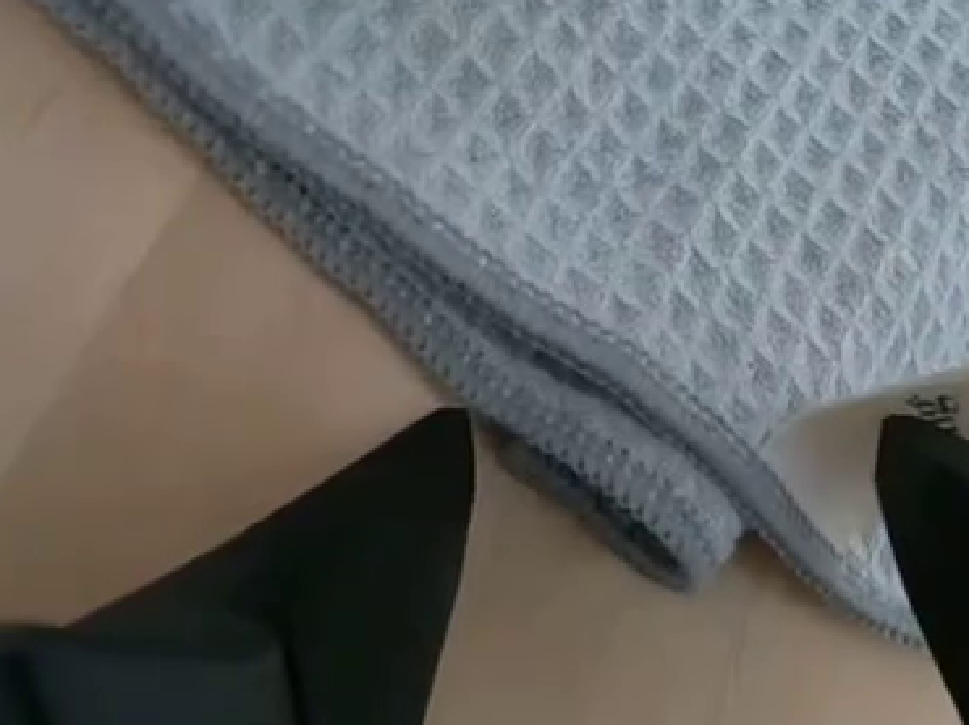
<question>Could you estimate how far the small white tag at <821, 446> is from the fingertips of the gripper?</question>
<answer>Close to 3.0cm.</answer>
